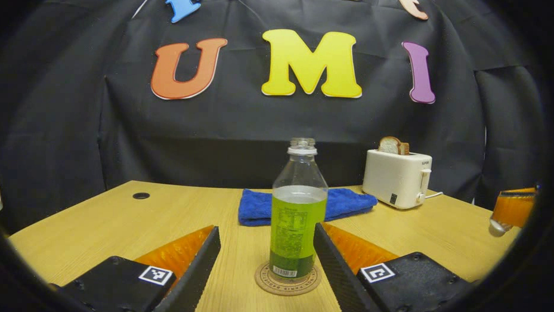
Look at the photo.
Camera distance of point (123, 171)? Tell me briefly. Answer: Somewhere near 56.7 cm.
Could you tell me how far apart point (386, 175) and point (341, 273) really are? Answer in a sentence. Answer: They're about 45.5 cm apart.
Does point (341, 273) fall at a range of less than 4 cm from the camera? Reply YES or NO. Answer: NO
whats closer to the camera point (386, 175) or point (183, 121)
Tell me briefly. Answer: point (386, 175)
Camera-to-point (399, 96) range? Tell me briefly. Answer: 55.9 cm from the camera.
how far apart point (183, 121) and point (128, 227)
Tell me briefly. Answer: 40.5 cm or so.
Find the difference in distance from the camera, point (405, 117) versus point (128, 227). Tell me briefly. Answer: 31.5 cm, approximately.
